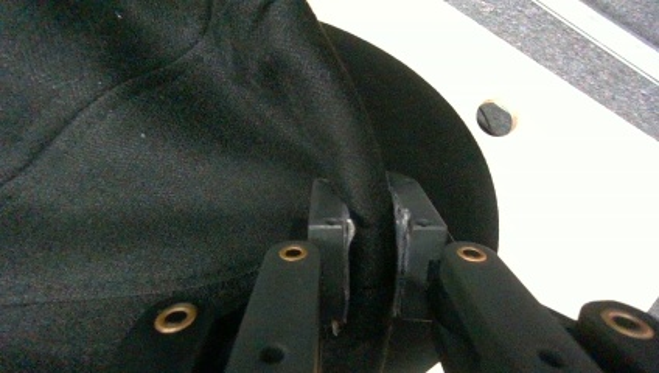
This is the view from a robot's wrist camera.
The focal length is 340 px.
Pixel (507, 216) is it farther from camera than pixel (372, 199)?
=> Yes.
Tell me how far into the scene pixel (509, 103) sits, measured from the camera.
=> In camera coordinates, pixel (509, 103) has a depth of 16.1 in.
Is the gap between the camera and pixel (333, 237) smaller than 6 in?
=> Yes.
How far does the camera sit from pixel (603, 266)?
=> Pixel (603, 266) lies at roughly 14.8 in from the camera.
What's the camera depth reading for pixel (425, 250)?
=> The scene depth at pixel (425, 250) is 3.2 in.
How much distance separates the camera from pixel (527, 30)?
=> Pixel (527, 30) has a depth from the camera of 36.5 in.
